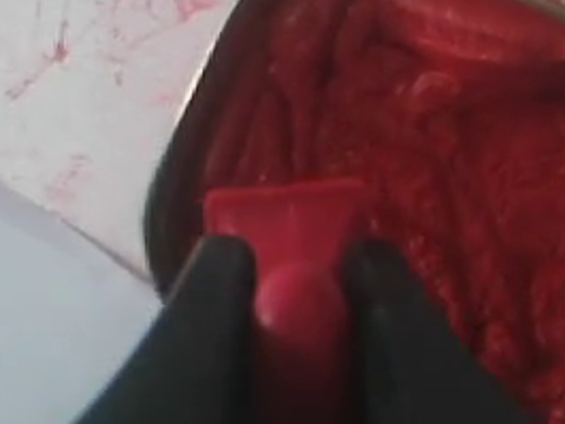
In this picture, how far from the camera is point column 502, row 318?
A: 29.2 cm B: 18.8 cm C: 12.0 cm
B
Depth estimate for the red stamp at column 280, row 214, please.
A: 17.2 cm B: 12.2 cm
B
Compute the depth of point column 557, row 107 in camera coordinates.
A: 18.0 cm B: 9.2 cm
A
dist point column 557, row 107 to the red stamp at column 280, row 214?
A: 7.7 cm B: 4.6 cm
A
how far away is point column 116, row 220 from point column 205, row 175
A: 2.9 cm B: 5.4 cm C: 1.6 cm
A
